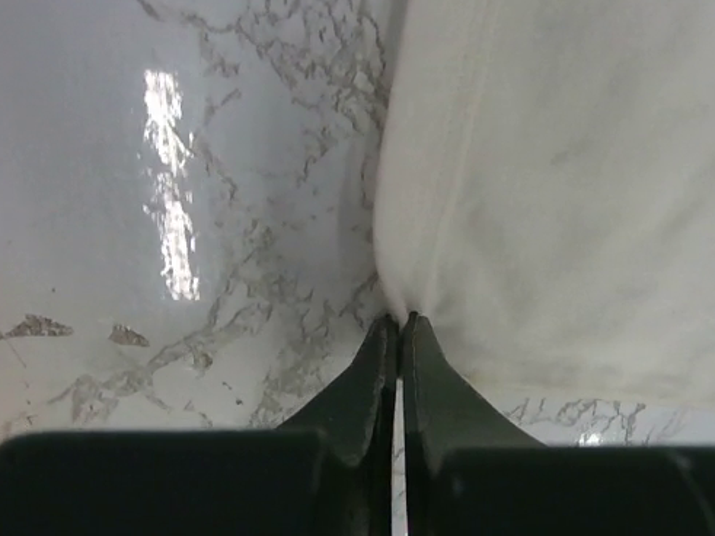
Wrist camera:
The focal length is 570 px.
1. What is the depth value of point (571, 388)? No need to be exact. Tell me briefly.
It's roughly 166 millimeters from the lens.
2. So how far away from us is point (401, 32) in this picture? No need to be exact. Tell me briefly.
About 124 millimeters from the camera.
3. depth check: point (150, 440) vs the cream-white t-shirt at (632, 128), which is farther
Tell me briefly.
The cream-white t-shirt at (632, 128) is the more distant one.
